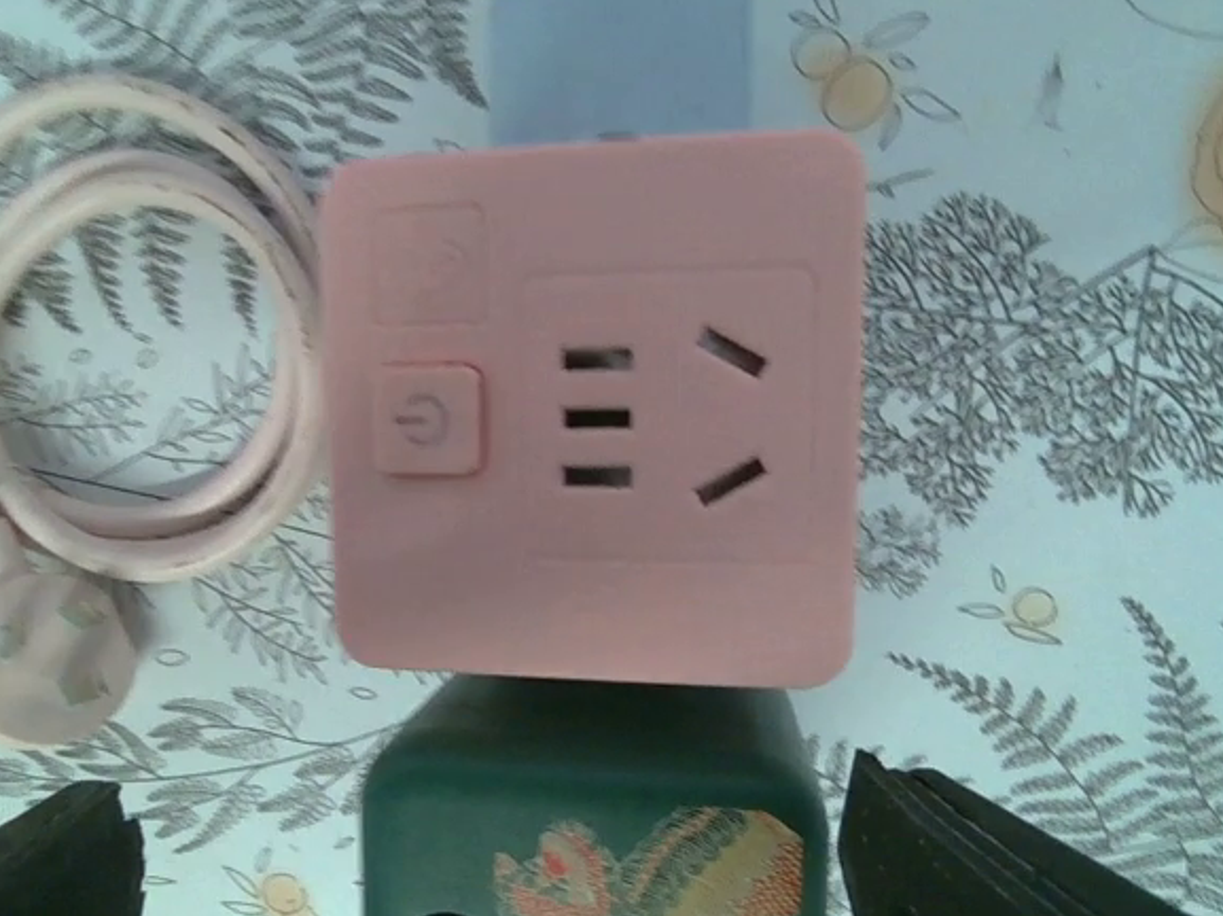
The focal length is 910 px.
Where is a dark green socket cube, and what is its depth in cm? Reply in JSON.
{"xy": [596, 838], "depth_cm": 10.5}
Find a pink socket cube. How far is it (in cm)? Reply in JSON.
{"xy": [596, 295], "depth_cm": 9.7}
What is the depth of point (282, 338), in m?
0.190
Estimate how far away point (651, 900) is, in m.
0.104
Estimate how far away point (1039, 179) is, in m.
0.163
